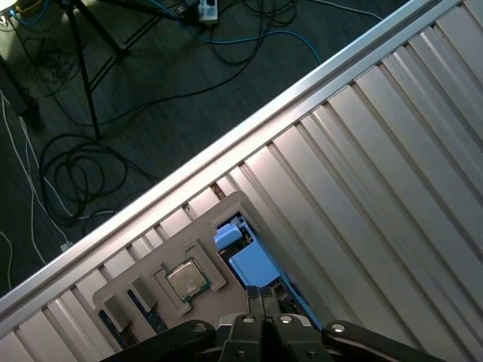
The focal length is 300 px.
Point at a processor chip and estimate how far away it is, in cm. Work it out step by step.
Location: (186, 279)
Edges: (178, 266), (196, 293)
Apparent size = sqrt((196 - 178)**2 + (293 - 266)**2) = 32 px
Physical size ~ 3.6 cm
Depth = focal length * physical size / apparent size = 300 * 3.6 / 32 = 33.8 cm
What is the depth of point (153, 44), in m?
1.200
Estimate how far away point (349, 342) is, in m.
0.101
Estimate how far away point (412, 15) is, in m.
0.347
